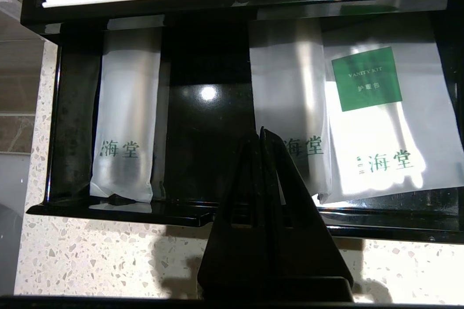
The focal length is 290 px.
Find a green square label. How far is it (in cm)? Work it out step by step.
Position in the image: (365, 72)
Edges: (361, 52), (372, 105)
Apparent span = sqrt((372 - 361)^2 + (105 - 52)^2) = 54 px
True span ≈ 2.7 cm
Depth = focal length * true span / apparent span = 290 * 2.7 / 54 = 14.5 cm
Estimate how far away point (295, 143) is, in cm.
14.1
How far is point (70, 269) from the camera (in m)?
0.187
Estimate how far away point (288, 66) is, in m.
0.145
